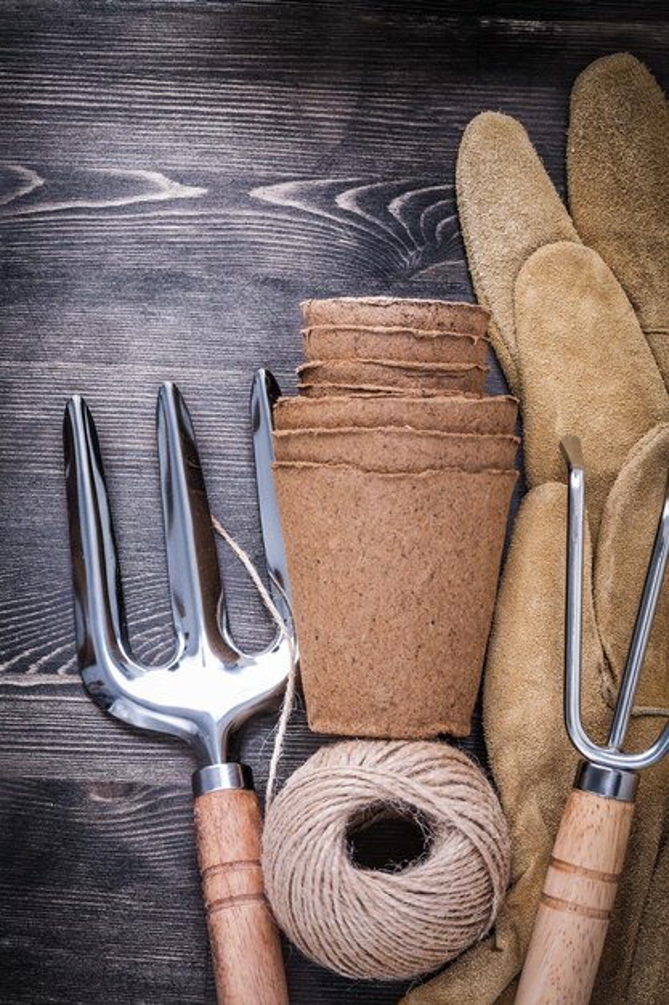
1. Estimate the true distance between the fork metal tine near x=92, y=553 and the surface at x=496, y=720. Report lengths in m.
0.151 m
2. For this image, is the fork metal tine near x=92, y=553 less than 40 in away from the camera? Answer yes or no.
yes
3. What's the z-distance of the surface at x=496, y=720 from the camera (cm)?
58.4 cm
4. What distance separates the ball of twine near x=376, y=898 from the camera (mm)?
541 mm
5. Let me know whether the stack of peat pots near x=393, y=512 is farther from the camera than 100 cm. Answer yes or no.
no
